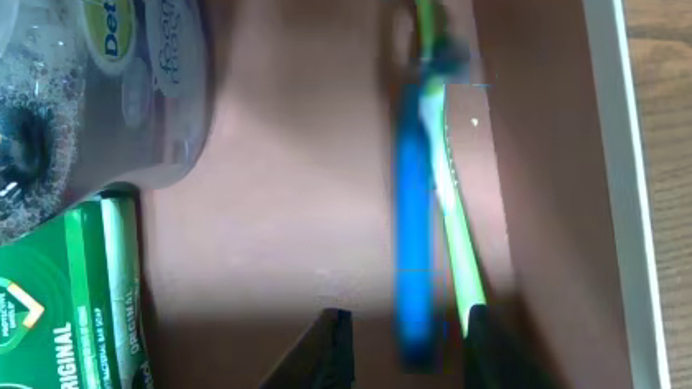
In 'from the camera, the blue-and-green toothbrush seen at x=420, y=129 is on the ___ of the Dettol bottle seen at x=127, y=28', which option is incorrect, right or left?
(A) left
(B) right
A
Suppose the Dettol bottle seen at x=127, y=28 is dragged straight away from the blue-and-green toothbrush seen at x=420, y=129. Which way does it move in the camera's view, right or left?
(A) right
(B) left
B
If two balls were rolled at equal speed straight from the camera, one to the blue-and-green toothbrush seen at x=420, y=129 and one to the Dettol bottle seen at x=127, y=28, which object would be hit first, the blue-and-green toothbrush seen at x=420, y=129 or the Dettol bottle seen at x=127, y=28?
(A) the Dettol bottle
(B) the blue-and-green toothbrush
A
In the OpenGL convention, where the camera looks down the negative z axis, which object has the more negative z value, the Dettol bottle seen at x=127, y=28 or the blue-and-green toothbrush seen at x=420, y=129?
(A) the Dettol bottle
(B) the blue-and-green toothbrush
B
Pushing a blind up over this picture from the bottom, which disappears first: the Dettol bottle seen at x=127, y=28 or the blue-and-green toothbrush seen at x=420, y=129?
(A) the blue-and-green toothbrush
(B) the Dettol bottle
A
